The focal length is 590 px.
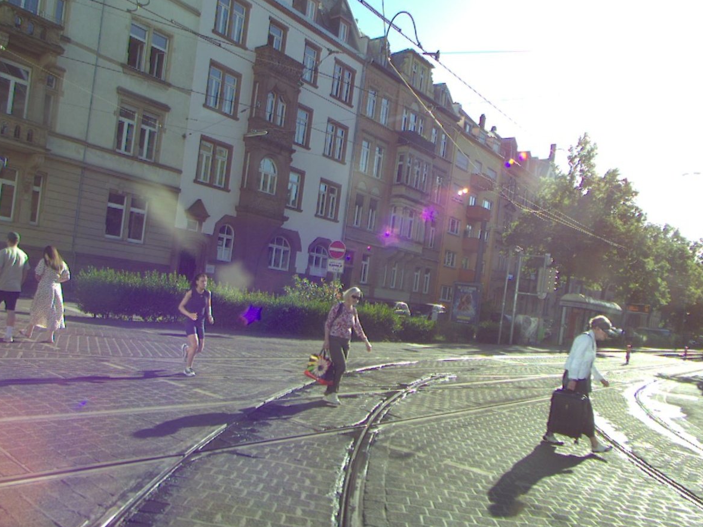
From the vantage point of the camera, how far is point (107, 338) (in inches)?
503

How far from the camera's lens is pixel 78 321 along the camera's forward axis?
53.0 ft

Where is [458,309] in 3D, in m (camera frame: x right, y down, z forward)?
(4.90, 2.05, 27.76)

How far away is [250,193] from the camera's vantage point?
3233 centimetres

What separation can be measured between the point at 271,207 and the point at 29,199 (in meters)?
13.6

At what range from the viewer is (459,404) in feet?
35.4

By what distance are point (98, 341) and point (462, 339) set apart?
17.2 meters

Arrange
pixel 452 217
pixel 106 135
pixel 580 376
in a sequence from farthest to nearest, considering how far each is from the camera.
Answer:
pixel 452 217, pixel 106 135, pixel 580 376

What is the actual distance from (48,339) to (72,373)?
176 centimetres

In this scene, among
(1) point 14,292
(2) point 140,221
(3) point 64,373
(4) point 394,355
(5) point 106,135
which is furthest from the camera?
(2) point 140,221

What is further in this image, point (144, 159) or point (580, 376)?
point (144, 159)

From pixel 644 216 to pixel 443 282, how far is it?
22.0m

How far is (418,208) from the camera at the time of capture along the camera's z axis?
152 ft

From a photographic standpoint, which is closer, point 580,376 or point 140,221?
point 580,376

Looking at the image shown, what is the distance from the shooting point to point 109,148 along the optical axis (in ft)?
85.9

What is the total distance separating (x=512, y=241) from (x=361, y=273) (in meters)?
16.4

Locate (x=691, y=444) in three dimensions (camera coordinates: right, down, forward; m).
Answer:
(5.56, 2.87, 10.10)

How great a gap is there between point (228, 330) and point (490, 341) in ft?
48.6

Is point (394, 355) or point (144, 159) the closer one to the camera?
point (394, 355)

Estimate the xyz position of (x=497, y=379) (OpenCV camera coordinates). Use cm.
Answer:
(377, 294, 1572)

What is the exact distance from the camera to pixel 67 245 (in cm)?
2476

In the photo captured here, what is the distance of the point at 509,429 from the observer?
9.14 metres

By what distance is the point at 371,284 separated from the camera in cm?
4403
